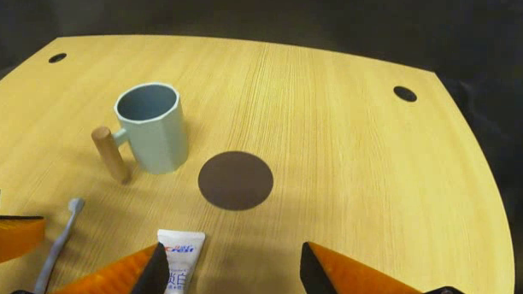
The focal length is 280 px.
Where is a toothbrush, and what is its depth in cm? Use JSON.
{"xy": [57, 244], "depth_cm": 25.1}
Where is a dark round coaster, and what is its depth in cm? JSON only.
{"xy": [235, 180], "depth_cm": 31.3}
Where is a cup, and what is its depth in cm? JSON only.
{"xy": [151, 126], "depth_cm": 26.0}
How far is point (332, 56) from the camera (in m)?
0.52
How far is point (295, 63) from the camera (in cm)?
49.3
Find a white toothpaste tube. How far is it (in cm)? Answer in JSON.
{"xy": [178, 291], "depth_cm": 21.1}
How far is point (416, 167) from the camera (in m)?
0.32
